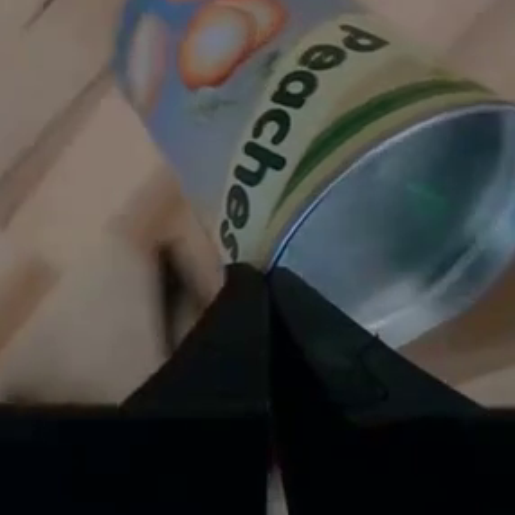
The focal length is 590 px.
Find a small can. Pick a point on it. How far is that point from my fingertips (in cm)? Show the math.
Where the fingertips would meet: pixel (273, 300), depth ≈ 11.0 cm
Small can: pixel (429, 186), depth ≈ 13.4 cm
Ahead = object depth - fingertip depth = 13.4 - 11.0 = 2.4 cm
Right of the fingertips ≈ 3.8 cm
Down from the fingertips ≈ -2.2 cm
Straight-line distance = sqrt(ahead^2 + right^2 + down^2) = sqrt(2.4^2 + 3.8^2 + (-2.2)^2) = 5.0 cm
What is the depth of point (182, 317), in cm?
35.4
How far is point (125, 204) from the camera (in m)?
0.309
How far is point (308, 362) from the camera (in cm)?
7.1
